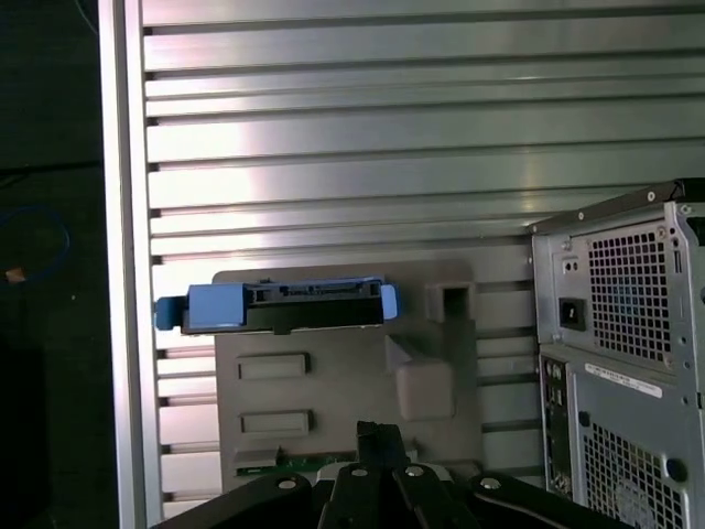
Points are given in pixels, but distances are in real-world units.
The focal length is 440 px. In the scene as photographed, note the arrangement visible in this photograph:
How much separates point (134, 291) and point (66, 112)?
109.4cm

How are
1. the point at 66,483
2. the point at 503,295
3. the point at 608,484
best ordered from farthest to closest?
the point at 66,483
the point at 503,295
the point at 608,484

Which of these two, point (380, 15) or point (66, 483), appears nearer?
point (380, 15)

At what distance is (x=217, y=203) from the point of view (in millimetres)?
370

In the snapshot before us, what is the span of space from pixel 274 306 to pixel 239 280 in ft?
0.52

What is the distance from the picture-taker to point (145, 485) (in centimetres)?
36.1

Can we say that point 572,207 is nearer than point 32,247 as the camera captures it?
Yes

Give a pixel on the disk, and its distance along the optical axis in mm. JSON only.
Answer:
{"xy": [281, 308], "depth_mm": 214}

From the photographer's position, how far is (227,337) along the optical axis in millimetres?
359

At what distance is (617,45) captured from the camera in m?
0.38

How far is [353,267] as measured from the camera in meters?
0.37

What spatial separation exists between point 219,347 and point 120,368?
87 mm

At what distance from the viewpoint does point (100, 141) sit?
3.836 ft

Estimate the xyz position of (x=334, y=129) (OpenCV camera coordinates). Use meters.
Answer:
(-0.016, -0.121, 0.374)

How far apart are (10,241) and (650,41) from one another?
1422 mm

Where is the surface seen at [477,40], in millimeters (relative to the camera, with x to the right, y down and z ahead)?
(109, -202, 380)

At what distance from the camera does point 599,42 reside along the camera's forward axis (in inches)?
15.09

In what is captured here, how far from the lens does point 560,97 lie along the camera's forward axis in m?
0.38
